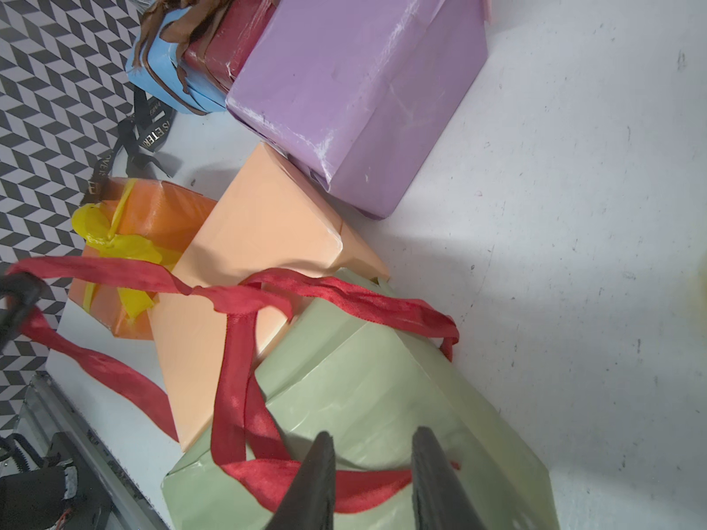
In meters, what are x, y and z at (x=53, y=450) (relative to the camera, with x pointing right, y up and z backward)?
(-0.385, -0.222, -0.367)

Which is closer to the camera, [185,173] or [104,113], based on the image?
[185,173]

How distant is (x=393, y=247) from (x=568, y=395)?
124mm

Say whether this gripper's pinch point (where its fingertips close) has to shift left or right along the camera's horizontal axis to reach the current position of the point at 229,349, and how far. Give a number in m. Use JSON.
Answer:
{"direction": "left", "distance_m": 0.074}

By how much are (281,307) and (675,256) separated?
0.193 m

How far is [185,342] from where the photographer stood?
0.203 metres

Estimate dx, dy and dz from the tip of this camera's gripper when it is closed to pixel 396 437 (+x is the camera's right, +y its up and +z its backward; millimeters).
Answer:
(13, -10, -22)

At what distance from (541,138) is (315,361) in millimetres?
181

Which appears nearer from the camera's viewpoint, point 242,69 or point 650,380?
point 650,380

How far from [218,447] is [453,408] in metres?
0.112

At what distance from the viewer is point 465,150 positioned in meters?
0.207

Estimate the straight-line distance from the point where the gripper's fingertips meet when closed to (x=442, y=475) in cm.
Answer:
3.0

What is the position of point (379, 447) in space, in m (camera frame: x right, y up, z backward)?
(0.010, -0.068, -0.116)

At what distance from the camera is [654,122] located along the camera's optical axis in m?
0.160

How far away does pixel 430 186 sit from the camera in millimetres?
212

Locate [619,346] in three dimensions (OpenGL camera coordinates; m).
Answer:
(0.127, -0.036, -0.141)

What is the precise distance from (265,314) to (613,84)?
234 millimetres

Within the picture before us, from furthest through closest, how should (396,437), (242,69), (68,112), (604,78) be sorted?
(68,112) > (242,69) > (604,78) > (396,437)

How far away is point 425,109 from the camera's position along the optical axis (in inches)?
7.57

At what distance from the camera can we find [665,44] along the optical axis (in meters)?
0.168

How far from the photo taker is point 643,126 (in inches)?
6.38

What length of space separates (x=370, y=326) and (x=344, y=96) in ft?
0.375

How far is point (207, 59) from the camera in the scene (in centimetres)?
26.2

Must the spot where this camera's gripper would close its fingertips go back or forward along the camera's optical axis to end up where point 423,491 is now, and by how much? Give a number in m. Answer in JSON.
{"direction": "back", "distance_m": 0.023}

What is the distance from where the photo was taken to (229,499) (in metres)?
0.149

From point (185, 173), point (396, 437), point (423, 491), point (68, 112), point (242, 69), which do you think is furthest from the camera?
point (68, 112)

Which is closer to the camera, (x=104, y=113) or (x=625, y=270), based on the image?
(x=625, y=270)
